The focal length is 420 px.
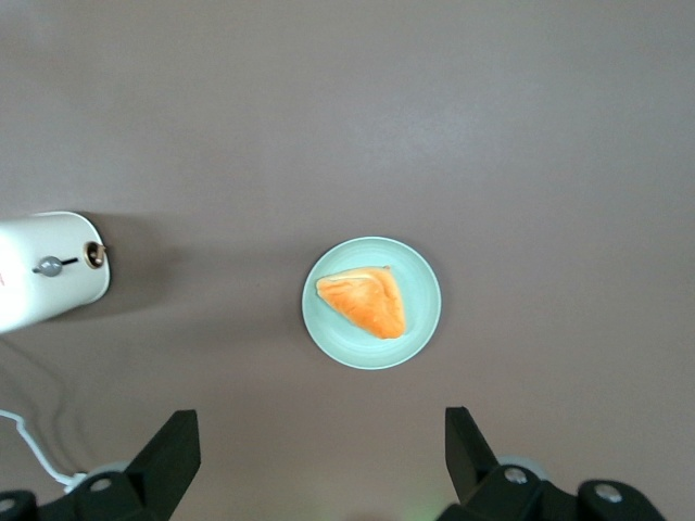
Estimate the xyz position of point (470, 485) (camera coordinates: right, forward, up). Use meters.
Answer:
(0.031, 0.109, -0.059)

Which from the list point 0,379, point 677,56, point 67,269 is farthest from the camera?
point 0,379

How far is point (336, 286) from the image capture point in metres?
0.595

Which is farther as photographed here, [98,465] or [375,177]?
[98,465]

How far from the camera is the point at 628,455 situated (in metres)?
0.674

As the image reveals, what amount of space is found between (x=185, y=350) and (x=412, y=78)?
52.0 centimetres

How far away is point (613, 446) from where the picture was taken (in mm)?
671

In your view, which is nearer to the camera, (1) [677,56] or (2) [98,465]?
(1) [677,56]

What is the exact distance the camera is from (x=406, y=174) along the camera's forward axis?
592mm

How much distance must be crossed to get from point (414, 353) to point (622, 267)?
1.099ft

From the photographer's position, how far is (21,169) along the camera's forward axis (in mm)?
592

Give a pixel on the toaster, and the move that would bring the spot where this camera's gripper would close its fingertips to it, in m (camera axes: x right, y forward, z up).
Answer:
(49,269), offset (-0.336, 0.318, 0.044)

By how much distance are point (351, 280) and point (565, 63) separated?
417mm

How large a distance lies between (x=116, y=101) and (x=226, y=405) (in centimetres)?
47.5

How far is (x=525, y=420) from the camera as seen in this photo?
662 millimetres

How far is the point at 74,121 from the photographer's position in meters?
0.580

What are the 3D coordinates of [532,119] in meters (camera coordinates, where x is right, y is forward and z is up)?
(0.251, 0.578, 0.197)

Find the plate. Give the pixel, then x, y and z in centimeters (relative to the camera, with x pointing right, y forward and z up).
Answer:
[419, 301], at (9.9, 61.7, -5.8)

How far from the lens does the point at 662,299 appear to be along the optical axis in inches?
24.61
